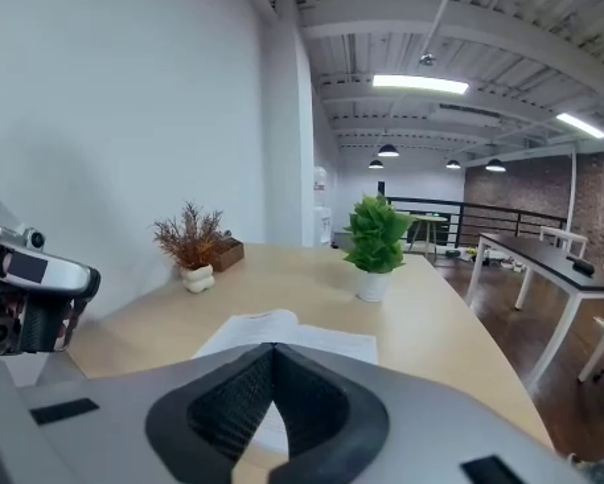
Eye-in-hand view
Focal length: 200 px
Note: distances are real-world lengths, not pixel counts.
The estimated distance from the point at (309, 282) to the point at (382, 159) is 538 centimeters.
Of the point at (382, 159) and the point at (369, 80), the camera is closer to the point at (369, 80).
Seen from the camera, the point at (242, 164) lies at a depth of 114 centimeters.
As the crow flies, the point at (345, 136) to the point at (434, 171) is 255 centimeters.
